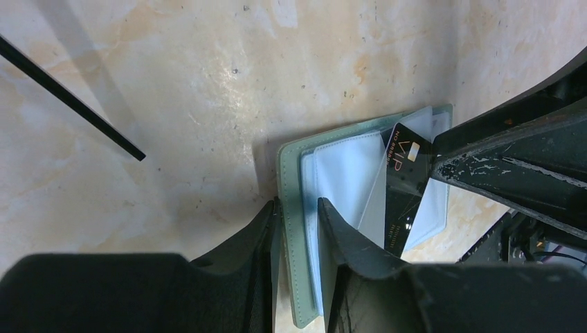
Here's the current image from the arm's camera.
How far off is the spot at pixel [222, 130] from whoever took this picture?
13 centimetres.
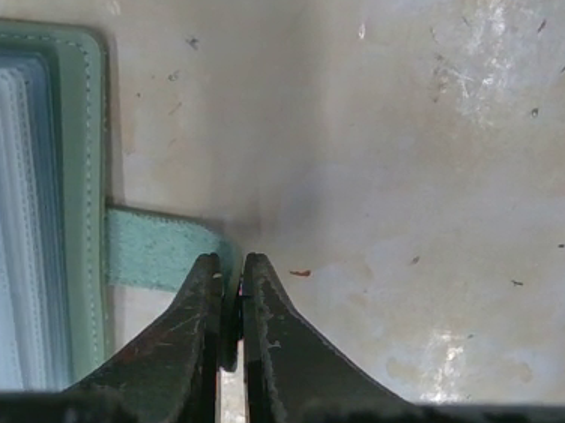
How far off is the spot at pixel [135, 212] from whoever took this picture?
15 centimetres.
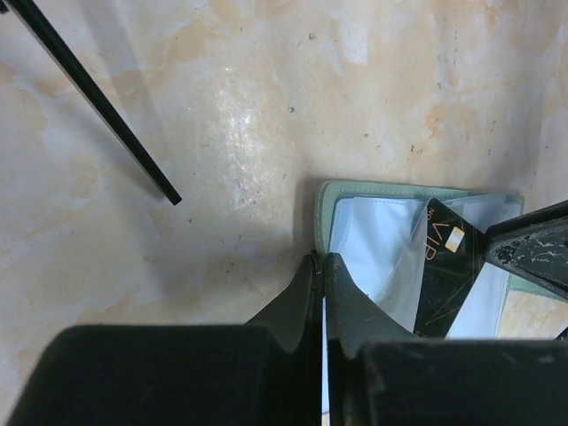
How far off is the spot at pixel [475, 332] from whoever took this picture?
21 centimetres.
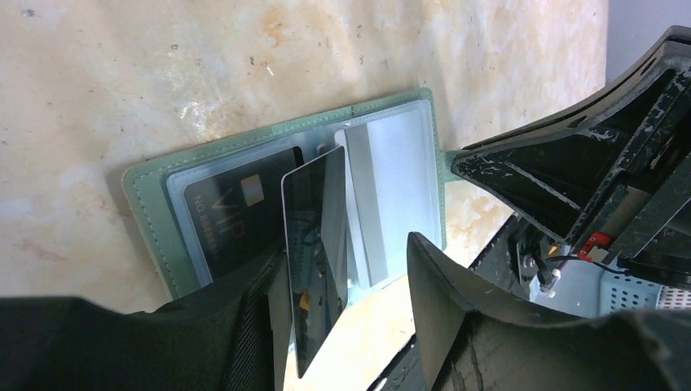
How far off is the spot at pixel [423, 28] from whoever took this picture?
21 centimetres.
